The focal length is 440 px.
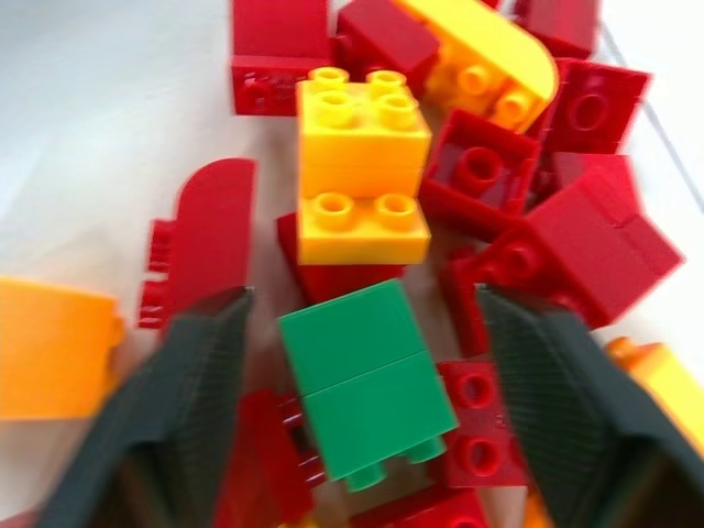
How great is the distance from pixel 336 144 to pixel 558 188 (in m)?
0.07

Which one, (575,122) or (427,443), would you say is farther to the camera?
(575,122)

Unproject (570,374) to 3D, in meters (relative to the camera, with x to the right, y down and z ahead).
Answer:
(0.034, 0.017, 0.066)

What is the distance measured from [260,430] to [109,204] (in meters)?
0.08

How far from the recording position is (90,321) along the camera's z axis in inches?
3.85

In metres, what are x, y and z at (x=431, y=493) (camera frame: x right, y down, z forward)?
(0.021, 0.058, 0.108)

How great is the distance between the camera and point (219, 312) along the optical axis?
0.08 meters

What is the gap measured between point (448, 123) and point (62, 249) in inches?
4.59

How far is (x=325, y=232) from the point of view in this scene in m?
0.10

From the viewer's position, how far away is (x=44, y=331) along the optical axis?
0.09 m

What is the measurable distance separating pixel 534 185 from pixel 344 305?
2.95 inches

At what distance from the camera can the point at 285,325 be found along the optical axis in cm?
9.8

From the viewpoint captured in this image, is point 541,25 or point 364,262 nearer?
point 364,262

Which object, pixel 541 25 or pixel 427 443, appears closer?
pixel 427 443

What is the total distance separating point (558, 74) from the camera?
132 millimetres

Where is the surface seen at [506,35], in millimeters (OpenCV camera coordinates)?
(48, -69, 130)

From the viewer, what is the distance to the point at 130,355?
113 millimetres

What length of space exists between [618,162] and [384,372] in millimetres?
104

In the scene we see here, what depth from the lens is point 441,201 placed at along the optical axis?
122 mm

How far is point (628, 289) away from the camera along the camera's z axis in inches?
3.88

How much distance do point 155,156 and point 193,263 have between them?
5.4 centimetres
